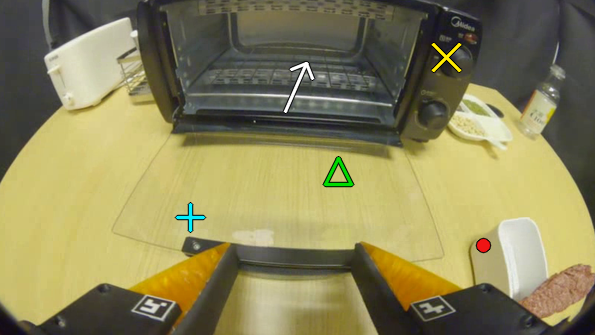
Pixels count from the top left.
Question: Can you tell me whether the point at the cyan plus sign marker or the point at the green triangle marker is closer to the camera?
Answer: the point at the cyan plus sign marker

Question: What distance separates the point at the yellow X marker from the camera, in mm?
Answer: approximately 170 millimetres

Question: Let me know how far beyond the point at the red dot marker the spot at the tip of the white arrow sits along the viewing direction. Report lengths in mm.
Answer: approximately 217 millimetres

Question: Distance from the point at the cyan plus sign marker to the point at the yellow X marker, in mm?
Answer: approximately 297 millimetres

